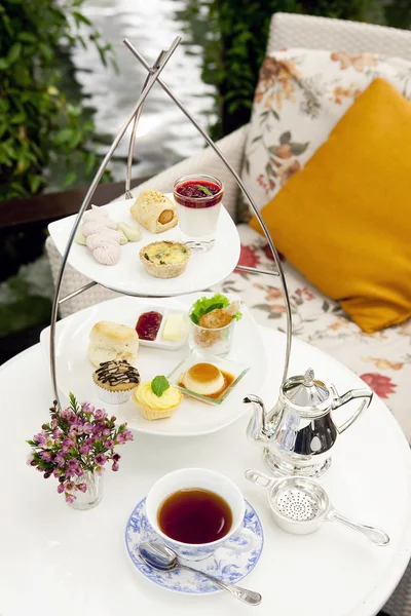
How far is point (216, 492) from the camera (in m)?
0.995
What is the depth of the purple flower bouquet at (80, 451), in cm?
96.1
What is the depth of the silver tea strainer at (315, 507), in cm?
105.3
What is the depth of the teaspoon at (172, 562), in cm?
95.9
